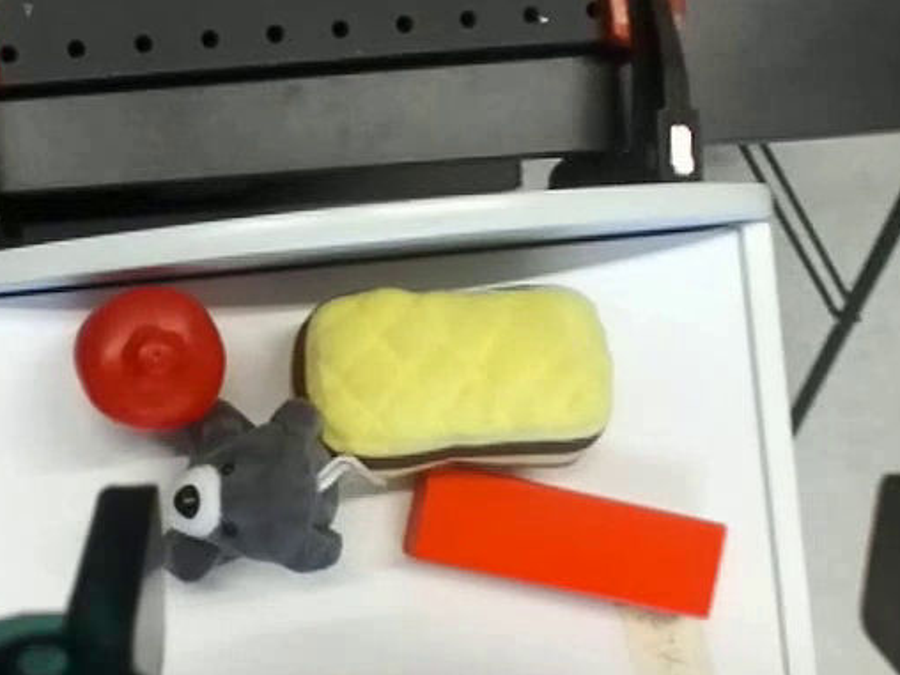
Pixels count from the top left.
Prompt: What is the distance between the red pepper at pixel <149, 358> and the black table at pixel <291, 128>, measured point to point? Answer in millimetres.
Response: Roughly 210 mm

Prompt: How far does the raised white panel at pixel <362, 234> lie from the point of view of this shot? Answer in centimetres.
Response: Roughly 33.6 cm

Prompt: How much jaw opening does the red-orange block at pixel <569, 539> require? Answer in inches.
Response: Roughly 1.1 in

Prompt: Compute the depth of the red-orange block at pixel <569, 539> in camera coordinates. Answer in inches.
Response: Roughly 14.9 in

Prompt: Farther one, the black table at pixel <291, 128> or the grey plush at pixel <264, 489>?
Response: The black table

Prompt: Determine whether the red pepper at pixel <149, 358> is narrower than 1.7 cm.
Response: No

